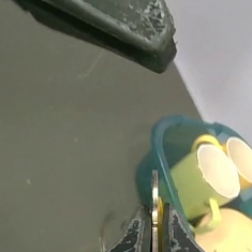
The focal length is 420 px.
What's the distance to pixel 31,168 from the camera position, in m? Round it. Approx. 0.52 m.
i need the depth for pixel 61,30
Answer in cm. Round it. Approx. 20 cm.
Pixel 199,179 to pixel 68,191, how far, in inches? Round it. Approx. 7 in.
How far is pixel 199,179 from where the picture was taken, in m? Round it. Approx. 0.54 m.
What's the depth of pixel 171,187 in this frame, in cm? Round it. Approx. 53 cm.
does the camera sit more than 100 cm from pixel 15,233 No.
